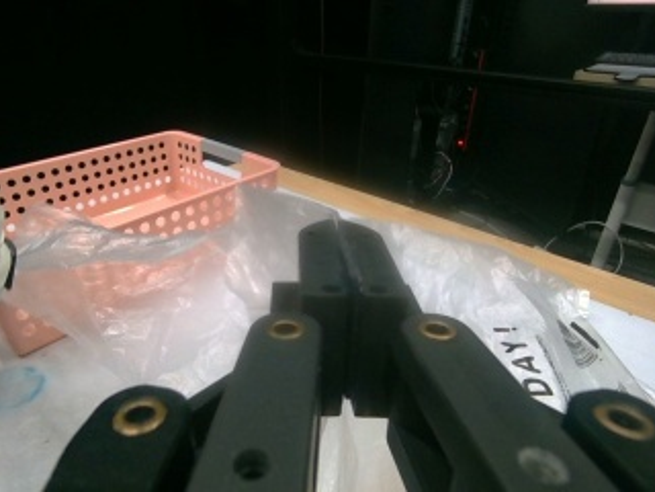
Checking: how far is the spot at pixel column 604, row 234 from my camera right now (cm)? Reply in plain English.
The spot at pixel column 604, row 234 appears at a camera distance of 149.7 cm.
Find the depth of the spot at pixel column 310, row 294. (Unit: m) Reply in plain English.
Looking through the camera, the spot at pixel column 310, row 294 is about 0.081 m away.
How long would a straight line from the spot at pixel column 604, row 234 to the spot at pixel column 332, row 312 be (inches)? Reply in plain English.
The spot at pixel column 332, row 312 lies at a distance from the spot at pixel column 604, row 234 of about 66.0 in.
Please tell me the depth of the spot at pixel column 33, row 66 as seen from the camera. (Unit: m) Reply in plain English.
The camera sees the spot at pixel column 33, row 66 at a depth of 0.883 m.
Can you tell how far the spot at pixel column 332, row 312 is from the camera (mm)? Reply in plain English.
The spot at pixel column 332, row 312 appears at a camera distance of 82 mm.
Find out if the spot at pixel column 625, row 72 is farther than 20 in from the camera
yes
